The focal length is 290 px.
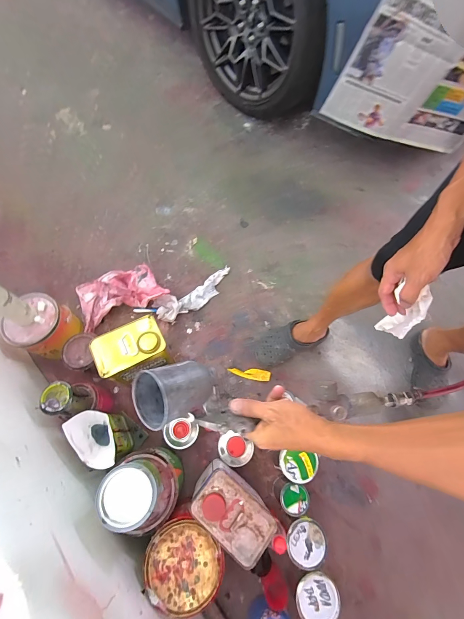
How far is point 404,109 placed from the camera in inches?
40.28

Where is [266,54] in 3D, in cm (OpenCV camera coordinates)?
(13.9, -103.6, 115.8)

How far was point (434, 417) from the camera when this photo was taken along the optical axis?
12.67 inches

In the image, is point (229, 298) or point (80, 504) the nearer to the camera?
point (80, 504)

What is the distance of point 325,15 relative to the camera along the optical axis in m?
0.963

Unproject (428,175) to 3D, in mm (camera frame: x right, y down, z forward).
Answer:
(957, -652, 1391)

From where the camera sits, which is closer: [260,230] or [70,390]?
[70,390]

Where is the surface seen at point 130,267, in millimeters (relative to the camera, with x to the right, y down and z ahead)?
(-383, -160, 1078)

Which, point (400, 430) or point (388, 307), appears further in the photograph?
point (388, 307)

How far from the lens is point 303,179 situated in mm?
1290

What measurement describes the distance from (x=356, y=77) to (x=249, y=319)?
87.4 centimetres

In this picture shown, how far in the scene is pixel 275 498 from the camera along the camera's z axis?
32.74 inches

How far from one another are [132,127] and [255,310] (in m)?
1.139

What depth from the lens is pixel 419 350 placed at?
3.328 ft

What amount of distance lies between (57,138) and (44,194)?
1.041ft

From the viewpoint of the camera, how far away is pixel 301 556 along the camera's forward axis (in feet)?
2.292

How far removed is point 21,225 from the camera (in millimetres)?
1174

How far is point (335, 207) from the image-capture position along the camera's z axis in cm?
125.4

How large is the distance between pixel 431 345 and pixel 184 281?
85.1 centimetres

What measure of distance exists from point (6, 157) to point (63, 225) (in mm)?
624

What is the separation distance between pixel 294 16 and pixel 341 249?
804mm

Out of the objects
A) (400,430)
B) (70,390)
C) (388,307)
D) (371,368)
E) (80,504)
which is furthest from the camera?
(371,368)

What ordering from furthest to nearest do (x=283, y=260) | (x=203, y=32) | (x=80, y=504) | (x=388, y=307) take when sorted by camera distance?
(x=203, y=32) > (x=283, y=260) > (x=80, y=504) > (x=388, y=307)
